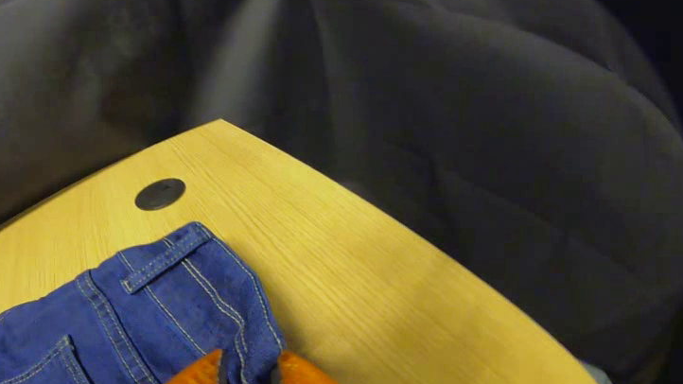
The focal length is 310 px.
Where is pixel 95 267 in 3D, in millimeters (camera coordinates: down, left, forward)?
(69, 204, 183)

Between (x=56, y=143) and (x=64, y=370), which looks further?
(x=56, y=143)

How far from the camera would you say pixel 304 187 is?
0.935 ft

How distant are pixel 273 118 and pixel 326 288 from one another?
38.4cm

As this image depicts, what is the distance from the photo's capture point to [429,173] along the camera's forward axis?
1.719 feet

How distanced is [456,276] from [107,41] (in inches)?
17.20

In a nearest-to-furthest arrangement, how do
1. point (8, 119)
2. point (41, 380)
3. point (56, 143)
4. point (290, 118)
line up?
point (41, 380), point (8, 119), point (56, 143), point (290, 118)

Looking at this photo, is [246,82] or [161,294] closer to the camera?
[161,294]

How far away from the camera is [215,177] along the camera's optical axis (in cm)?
29.5

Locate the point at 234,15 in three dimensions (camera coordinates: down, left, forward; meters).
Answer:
(-0.287, 0.122, 0.338)

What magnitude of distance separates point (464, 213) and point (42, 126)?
0.625 metres

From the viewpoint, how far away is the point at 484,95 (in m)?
0.429

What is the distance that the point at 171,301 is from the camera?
0.501ft

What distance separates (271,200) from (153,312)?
153 millimetres

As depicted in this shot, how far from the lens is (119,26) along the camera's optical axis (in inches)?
9.07

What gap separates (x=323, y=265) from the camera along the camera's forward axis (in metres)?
0.211

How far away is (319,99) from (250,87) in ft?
0.519

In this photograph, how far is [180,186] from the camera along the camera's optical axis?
27.8 cm

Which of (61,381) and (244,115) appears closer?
(61,381)

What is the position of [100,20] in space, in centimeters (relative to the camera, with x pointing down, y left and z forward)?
(-24.1, 23.9, 20.7)

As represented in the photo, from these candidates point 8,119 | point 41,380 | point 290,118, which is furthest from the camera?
point 290,118

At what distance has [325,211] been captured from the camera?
0.258 metres

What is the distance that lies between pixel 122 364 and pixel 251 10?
0.482 meters
